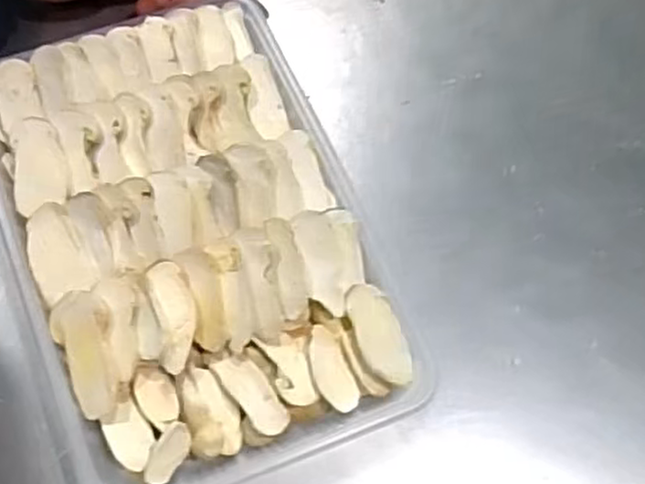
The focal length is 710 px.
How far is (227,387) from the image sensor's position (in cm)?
31.0

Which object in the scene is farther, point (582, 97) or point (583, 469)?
point (582, 97)

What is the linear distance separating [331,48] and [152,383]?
210 mm

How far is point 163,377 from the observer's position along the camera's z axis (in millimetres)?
304

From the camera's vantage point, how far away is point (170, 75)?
34.7 centimetres

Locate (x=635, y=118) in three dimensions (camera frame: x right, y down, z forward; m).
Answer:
(0.159, -0.065, 0.412)

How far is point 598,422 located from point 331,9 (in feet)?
0.825

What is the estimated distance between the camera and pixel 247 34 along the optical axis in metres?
0.373

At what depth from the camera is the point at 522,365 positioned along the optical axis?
35.6 cm

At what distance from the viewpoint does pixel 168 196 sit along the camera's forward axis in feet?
1.039

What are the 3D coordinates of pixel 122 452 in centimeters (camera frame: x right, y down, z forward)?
(-8.6, 9.0, 29.1)

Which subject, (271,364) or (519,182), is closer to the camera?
(271,364)

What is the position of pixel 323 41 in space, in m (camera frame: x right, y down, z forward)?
(-0.002, -0.111, 0.401)

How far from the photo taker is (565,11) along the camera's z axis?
0.427m

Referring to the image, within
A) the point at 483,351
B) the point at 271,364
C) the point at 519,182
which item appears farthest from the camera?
the point at 519,182

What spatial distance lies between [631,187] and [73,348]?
29.0 cm

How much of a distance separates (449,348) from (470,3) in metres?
0.198

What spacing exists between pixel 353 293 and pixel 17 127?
17.6cm

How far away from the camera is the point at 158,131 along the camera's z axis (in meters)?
0.334

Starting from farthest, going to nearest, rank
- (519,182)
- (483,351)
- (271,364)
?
(519,182)
(483,351)
(271,364)

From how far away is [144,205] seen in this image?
1.031ft

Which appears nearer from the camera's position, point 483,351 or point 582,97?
point 483,351
